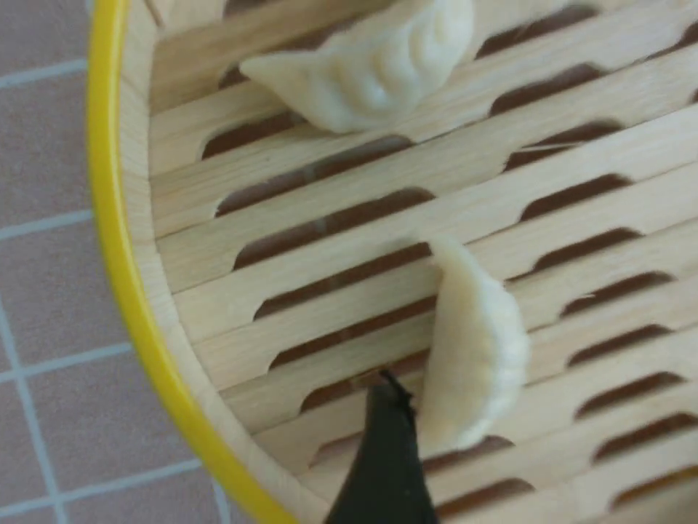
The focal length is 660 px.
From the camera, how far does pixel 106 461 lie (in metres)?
0.191

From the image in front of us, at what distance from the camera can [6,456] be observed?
188 mm

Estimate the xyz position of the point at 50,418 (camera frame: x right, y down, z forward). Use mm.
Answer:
(-87, 46, 188)

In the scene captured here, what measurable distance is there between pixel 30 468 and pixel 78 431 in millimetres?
18

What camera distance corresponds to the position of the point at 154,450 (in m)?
0.193

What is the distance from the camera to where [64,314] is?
0.607ft

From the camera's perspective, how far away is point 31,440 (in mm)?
188

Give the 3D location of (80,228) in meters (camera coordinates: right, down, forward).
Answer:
(-0.076, -0.010, 0.182)

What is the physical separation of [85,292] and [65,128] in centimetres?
4.6

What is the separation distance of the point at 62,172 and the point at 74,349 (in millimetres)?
51

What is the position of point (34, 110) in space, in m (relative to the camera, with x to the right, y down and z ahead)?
(-0.086, -0.041, 0.177)

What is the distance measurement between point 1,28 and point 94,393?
0.104 meters

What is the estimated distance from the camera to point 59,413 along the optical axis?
0.188 m

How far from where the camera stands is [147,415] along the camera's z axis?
0.629ft

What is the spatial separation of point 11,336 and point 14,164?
4.9 cm

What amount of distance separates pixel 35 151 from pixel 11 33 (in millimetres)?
31

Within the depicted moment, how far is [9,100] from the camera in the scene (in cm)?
17.6

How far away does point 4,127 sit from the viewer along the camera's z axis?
0.579ft
